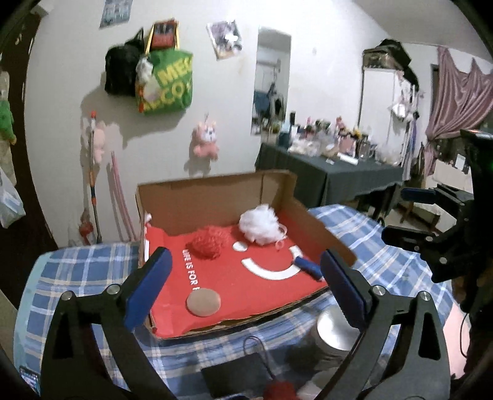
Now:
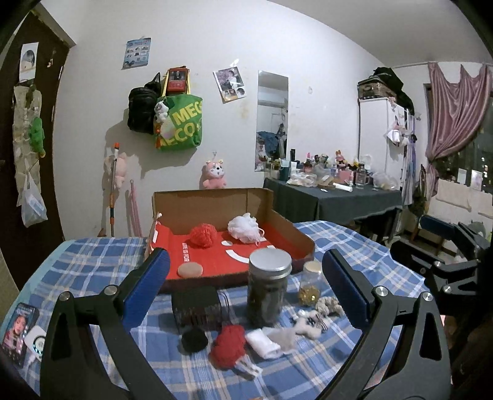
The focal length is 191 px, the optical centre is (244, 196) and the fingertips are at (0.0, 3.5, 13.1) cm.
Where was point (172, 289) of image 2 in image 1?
[186, 337]
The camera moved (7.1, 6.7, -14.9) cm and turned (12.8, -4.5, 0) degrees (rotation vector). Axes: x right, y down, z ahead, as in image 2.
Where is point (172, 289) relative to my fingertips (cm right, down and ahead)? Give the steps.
Match in image 1: (186, 337)
Lens distortion: too large to triangulate
Depth: about 30.7 cm
Right of the camera: about -13.6 cm
Down from the camera: about 17.3 cm
From the fingertips = (right, down, depth) - fingertips = (-13.6, 17.3, 30.7) - (0.0, 3.5, 13.1) = (-13.6, 13.8, 17.6) cm
Is that point where the fingertips would close? no
